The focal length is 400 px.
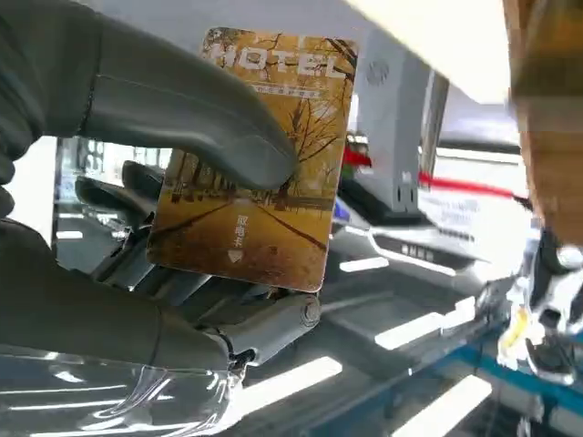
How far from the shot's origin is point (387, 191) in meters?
1.407

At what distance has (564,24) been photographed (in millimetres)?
81

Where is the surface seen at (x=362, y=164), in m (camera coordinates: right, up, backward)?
(0.269, 0.207, -1.509)

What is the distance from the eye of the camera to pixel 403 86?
136.8 centimetres

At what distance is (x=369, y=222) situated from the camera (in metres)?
1.323

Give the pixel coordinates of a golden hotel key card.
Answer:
(274, 230)

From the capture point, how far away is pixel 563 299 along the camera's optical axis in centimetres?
162.8

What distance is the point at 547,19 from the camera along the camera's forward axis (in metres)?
0.083

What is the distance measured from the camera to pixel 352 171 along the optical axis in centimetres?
154.6

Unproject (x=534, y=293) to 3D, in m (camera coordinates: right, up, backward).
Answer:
(1.070, -0.331, -1.736)

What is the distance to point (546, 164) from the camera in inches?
6.51
